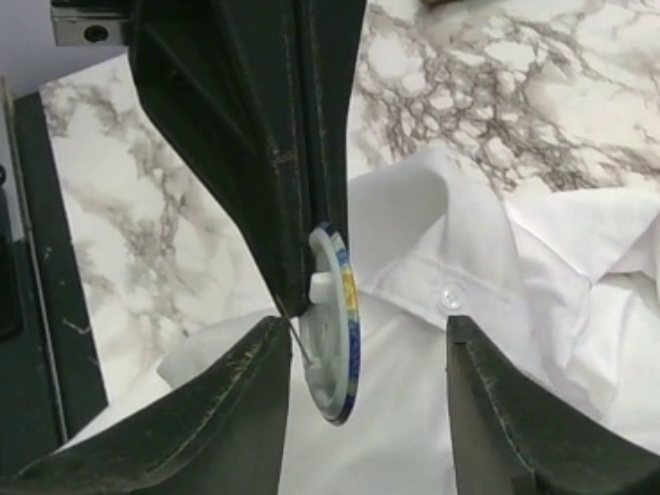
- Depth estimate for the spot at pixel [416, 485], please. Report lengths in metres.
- 0.335 m
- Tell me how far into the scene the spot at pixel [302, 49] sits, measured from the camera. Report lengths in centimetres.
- 15.3 cm
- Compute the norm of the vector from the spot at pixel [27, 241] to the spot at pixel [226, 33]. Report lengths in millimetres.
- 572 mm
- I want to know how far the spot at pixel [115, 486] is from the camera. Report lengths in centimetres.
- 6.8 cm
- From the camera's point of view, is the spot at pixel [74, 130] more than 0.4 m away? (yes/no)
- yes
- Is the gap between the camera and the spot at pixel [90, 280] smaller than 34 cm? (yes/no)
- no
